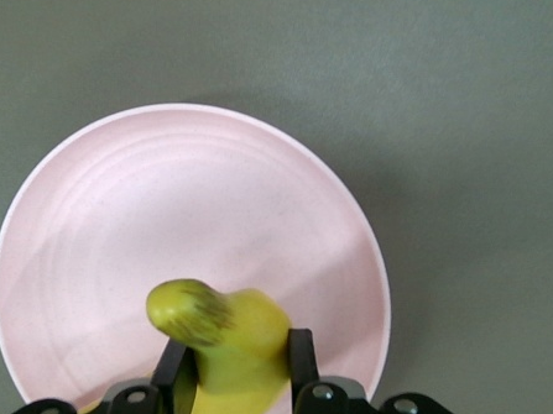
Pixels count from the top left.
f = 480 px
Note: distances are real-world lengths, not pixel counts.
Measure the straight-line distance from point column 196, row 401 to point column 426, row 203. Answer in a sentence.

It's about 0.147 m.

What's the z-distance of point column 92, row 257 from the camera? Answer in a sentence.

That's 0.255 m.

need distance point column 308, row 394 to point column 92, row 257
Tell me briefly.

Around 0.174 m.

Estimate how far from the lens point column 491, row 318 is. Tell me briefly.

Maybe 0.247 m.

Based on this photo, what's the distance between point column 491, row 318 and point column 173, row 178? Tell me briefly.

0.177 m

Could you check which is nearer to the camera, point column 173, row 178 or point column 282, row 382? Tell me briefly.

point column 282, row 382

